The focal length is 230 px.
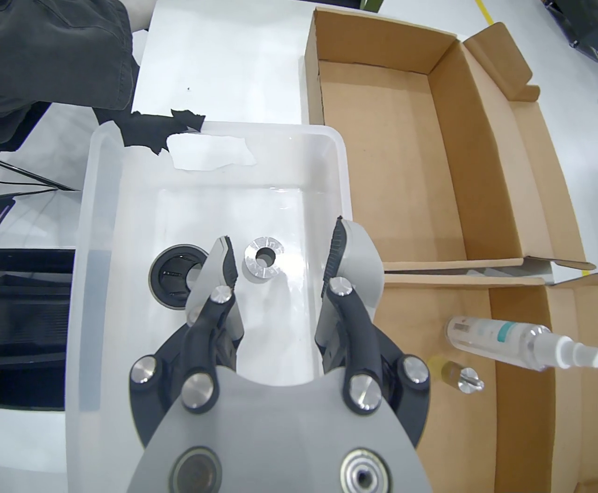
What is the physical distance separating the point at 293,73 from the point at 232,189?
7.98 inches

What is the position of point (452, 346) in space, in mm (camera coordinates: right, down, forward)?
(196, 136, 258)

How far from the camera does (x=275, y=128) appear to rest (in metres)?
0.184

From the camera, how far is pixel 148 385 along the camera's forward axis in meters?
0.062

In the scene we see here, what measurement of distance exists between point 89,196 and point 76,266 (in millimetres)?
51

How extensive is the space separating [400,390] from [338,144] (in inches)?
6.93

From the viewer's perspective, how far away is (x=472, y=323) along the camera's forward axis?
0.758 ft

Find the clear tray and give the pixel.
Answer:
[91,243]

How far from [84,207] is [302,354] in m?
0.235

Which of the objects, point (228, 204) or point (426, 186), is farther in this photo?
point (426, 186)

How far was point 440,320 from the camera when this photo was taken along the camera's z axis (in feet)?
0.861

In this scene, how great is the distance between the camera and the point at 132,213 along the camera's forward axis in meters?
0.245

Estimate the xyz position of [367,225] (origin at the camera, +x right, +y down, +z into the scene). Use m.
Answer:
(0.094, -0.013, 0.278)

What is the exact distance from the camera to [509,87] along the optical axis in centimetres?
35.3

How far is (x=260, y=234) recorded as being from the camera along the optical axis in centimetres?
26.2

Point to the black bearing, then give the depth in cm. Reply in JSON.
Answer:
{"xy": [171, 276], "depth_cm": 19.9}

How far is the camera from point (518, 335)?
7.13 inches

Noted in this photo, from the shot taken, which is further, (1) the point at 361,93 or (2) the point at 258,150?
(1) the point at 361,93
